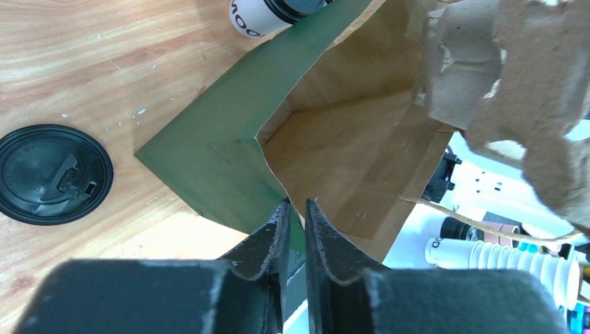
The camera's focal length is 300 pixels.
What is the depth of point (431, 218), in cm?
75.1
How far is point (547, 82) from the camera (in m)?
0.083
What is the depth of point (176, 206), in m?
0.362
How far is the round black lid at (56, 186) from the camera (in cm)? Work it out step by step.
True span ≈ 9.1 cm
Edges: (56, 125), (56, 224)
Span in pixels = 224 - 125 = 99 px
Depth = focal length × true span / span in pixels = 300 × 9.1 / 99 = 27.6 cm
